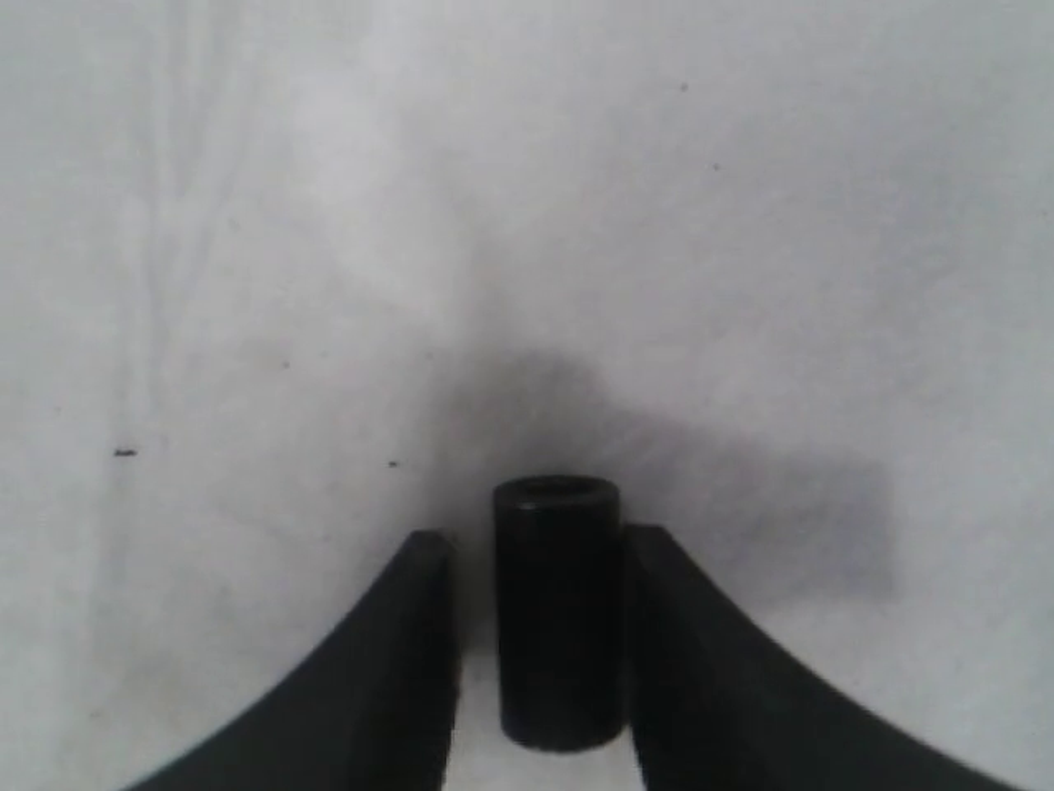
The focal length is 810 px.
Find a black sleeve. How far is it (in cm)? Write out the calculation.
Pixel: (559, 633)
Edges: (557, 475), (562, 752)
Span in pixels = sqrt((562 - 557)^2 + (752 - 475)^2) = 277 px
True span ≈ 3.7 cm
Distance from the camera = focal length * true span / span in pixels = 810 * 3.7 / 277 = 10.8 cm
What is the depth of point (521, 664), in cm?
11.3
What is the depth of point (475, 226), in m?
0.122
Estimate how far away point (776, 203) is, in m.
0.125
